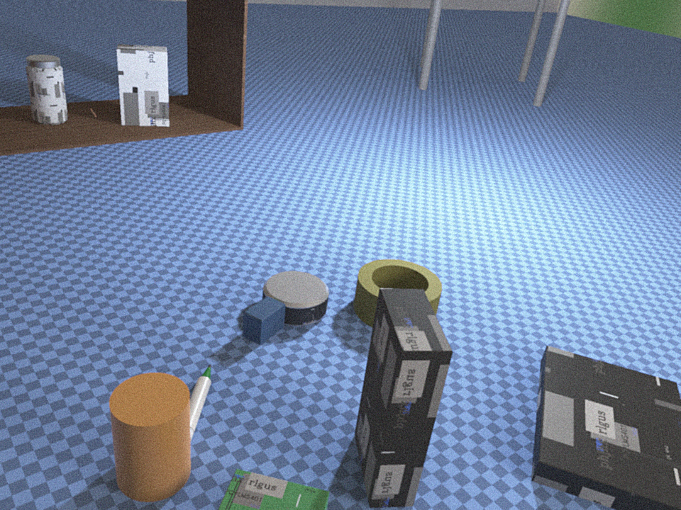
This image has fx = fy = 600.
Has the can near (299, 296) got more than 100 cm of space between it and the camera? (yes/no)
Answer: No.
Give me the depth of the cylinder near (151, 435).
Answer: 47.0 cm.
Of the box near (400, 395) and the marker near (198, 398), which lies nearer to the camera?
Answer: The box.
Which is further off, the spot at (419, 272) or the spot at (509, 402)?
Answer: The spot at (419, 272).
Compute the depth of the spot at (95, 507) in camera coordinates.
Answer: 49.6 cm.
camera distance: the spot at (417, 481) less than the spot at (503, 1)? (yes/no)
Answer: Yes.
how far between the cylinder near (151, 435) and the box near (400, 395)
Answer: 19.9 cm.
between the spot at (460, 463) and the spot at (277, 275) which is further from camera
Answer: The spot at (277, 275).
